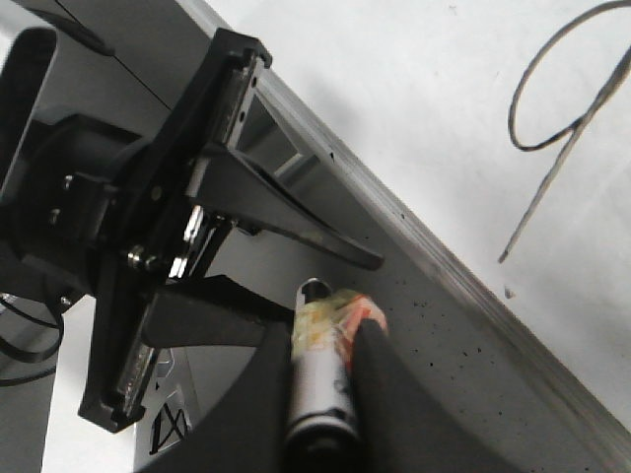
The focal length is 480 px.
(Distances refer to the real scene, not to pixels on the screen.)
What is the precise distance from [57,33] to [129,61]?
94.0cm

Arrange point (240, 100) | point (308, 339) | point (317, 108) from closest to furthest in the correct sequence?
point (308, 339) → point (240, 100) → point (317, 108)

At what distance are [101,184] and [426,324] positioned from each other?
1010 millimetres

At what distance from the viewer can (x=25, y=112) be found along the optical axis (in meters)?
0.153

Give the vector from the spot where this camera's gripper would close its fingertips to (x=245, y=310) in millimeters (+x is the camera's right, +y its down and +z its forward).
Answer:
(-27, -2, 51)

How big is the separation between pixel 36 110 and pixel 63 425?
364mm

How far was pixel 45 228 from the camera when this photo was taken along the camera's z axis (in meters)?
0.174

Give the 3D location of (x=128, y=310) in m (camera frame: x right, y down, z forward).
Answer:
(-0.069, 0.031, 0.175)

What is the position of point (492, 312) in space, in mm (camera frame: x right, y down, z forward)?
(81, 40, 226)

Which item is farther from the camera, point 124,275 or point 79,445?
point 79,445

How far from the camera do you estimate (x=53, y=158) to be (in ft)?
0.567

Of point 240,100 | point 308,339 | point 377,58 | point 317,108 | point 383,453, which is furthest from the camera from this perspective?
point 317,108

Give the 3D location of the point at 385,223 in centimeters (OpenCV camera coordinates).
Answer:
(3.6, -0.2, 26.5)

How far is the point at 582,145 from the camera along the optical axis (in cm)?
17.9

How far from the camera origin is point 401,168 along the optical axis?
0.251 metres

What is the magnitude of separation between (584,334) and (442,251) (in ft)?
0.235

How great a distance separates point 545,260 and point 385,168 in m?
0.094

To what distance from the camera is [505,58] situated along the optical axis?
0.193 m

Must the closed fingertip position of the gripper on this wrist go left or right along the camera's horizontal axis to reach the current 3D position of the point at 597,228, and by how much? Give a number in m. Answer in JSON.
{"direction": "right", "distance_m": 0.103}

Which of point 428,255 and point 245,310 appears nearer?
point 245,310

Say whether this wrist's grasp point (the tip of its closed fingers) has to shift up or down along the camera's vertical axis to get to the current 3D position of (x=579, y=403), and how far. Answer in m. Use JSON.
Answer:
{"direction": "down", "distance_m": 0.042}

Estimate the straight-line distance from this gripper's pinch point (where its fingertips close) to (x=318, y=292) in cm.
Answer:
3.1

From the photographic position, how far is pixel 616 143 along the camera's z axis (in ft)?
0.559

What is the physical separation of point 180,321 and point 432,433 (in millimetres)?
118

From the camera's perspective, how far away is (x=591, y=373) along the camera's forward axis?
19.8cm

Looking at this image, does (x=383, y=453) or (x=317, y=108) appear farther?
(x=317, y=108)

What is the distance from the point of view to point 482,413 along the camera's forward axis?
0.989m
